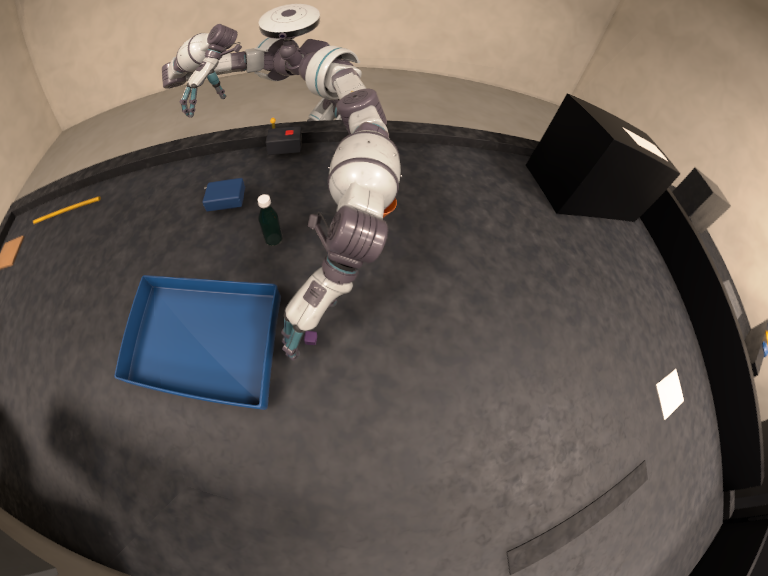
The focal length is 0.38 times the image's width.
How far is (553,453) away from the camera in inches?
23.26

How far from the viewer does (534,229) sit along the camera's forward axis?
37.51 inches

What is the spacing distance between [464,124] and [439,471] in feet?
10.779

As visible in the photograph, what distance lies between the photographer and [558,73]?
3.490m

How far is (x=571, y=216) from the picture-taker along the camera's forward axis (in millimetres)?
1043

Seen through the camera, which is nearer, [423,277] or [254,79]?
[423,277]

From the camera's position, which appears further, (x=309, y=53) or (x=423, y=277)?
(x=309, y=53)

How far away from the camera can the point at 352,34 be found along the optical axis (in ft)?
9.354

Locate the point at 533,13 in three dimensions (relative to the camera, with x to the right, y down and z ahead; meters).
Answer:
(2.203, -4.045, 2.541)

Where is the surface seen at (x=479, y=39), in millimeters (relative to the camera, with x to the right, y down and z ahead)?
(1397, -3635, 3037)

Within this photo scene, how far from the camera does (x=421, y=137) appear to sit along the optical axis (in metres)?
1.063

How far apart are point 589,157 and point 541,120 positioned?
12.186 feet

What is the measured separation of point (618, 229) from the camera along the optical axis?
109.3 cm

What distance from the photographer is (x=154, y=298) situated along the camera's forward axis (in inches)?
24.56

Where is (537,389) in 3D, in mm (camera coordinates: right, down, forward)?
(407, 269, 672)

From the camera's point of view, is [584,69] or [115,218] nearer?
[115,218]

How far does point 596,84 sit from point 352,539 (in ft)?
20.275

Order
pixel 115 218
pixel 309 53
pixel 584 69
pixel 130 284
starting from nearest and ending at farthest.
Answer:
pixel 130 284 → pixel 115 218 → pixel 309 53 → pixel 584 69

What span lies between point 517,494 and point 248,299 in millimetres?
821

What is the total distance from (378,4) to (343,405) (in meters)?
4.309

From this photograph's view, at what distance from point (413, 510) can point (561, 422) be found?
1.482 ft

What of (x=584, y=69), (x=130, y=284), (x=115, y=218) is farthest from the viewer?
(x=584, y=69)

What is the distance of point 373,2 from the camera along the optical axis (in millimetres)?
2457
